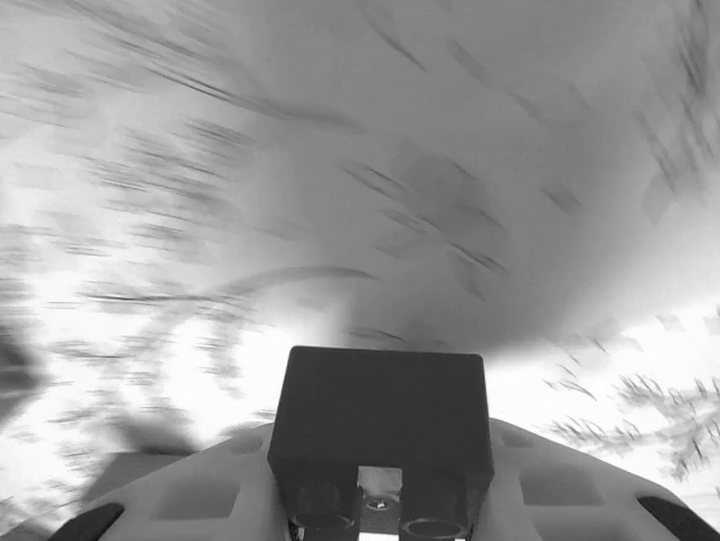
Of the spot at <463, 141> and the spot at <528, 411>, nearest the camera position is the spot at <463, 141>.
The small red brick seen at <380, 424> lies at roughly 75 millimetres from the camera.
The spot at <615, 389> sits 102 millimetres from the camera.
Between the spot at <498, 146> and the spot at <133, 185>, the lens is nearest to the spot at <498, 146>.
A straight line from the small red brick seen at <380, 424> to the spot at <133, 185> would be 76 millimetres long.
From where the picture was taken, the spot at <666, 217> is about 80 millimetres away.
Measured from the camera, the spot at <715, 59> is 66 millimetres away.
